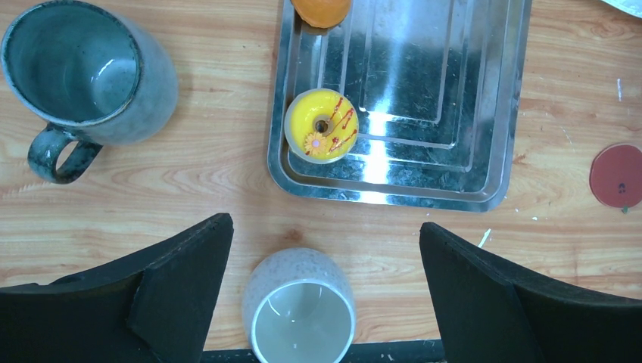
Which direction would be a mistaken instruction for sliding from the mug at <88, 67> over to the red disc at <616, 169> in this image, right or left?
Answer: left
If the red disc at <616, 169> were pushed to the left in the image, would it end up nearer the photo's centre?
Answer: yes
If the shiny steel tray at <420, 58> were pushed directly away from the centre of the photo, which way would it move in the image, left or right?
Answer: right
